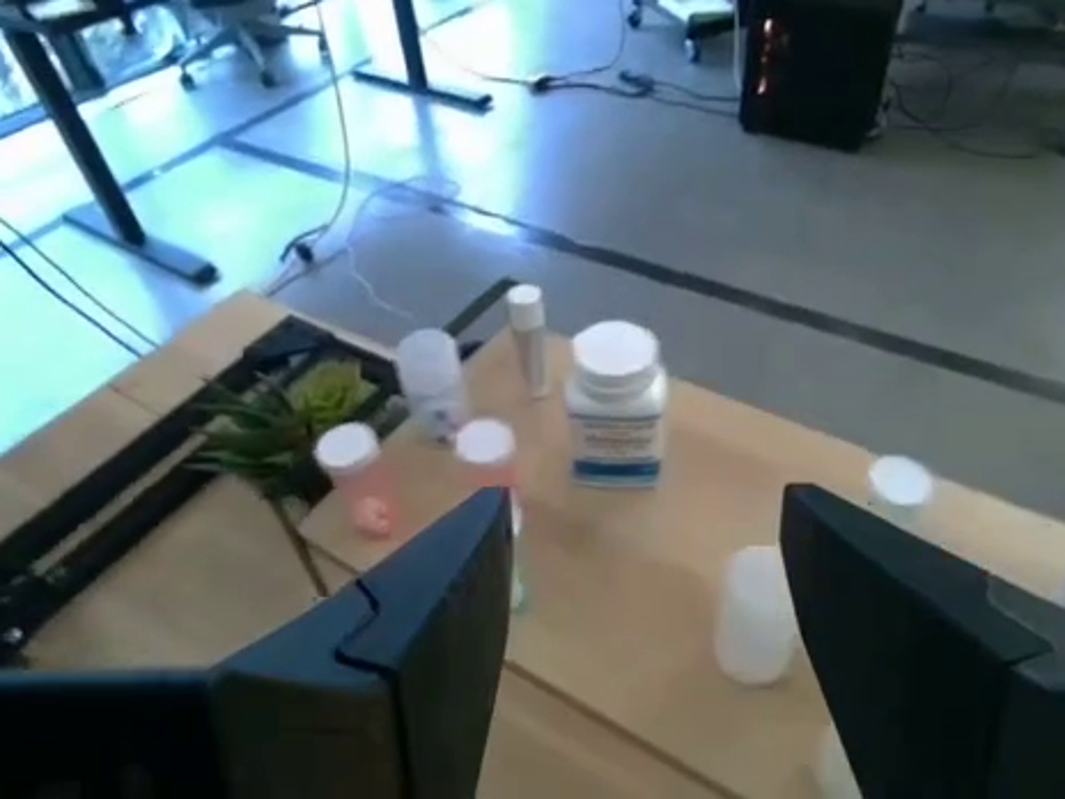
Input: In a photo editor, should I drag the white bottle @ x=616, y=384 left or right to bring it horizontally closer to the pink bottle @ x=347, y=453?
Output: left
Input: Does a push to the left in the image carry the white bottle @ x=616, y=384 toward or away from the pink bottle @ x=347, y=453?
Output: toward
